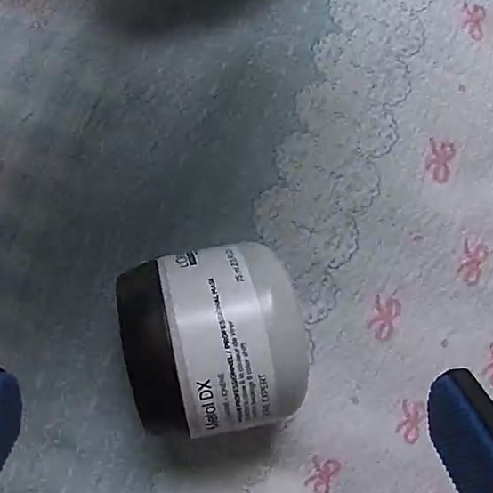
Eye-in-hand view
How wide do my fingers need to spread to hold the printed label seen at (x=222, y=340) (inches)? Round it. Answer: 1
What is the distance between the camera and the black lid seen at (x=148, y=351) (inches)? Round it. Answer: 5
